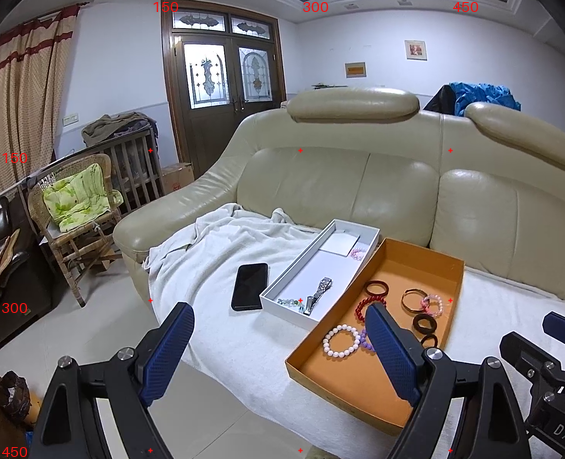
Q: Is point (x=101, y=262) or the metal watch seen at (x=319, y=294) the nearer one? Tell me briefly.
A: the metal watch seen at (x=319, y=294)
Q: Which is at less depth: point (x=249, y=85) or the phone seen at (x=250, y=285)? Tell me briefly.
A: That would be the phone seen at (x=250, y=285).
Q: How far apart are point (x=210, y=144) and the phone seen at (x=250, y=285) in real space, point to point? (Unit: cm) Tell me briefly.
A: Best guess: 295 centimeters.
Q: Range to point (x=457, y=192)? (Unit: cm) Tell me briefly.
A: 53 centimeters, roughly.
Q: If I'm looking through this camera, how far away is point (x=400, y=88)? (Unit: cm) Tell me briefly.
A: Approximately 303 centimeters.
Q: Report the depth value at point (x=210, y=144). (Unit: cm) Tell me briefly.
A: It's roughly 300 centimeters from the lens.
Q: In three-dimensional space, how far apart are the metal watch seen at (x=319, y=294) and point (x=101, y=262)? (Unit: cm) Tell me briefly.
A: Approximately 159 centimeters.
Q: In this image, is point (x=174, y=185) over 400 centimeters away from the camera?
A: No
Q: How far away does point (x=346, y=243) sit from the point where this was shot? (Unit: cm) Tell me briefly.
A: It's 61 centimeters away.
